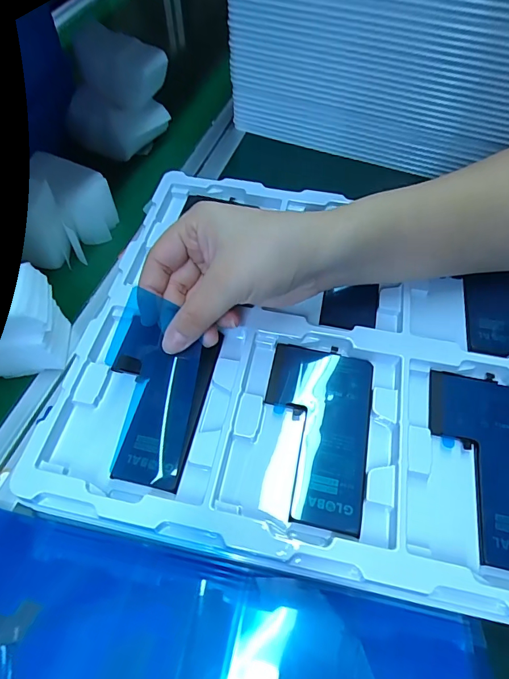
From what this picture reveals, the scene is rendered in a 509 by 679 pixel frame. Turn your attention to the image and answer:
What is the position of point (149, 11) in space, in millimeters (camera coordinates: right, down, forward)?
(-311, -973, 1252)

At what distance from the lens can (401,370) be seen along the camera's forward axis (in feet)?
0.900

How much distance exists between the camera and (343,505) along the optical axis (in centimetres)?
23.3

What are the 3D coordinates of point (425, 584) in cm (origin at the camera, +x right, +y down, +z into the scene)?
(8.4, 12.0, 20.7)

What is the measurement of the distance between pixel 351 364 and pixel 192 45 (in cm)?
99.5

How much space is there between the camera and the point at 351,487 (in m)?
0.238

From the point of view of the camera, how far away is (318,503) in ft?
0.765

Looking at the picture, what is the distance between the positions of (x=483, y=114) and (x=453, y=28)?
8.3 cm

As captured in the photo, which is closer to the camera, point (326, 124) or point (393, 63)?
point (393, 63)

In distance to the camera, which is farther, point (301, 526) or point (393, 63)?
point (393, 63)

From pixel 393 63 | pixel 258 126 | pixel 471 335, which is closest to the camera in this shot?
pixel 471 335

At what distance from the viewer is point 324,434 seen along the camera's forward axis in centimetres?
25.3

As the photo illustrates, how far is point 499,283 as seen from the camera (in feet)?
1.009

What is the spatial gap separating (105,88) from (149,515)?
385 millimetres

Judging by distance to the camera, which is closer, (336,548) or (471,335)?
(336,548)

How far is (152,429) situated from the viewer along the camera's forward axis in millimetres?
256

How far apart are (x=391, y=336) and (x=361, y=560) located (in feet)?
0.456

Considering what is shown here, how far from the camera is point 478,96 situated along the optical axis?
35.7cm

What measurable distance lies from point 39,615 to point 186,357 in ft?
0.509

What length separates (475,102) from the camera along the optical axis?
1.181ft

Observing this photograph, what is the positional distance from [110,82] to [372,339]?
1.127 feet

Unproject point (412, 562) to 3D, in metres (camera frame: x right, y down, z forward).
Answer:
(0.080, 0.112, 0.212)

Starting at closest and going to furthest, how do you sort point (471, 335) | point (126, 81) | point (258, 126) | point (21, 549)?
point (21, 549) → point (471, 335) → point (126, 81) → point (258, 126)
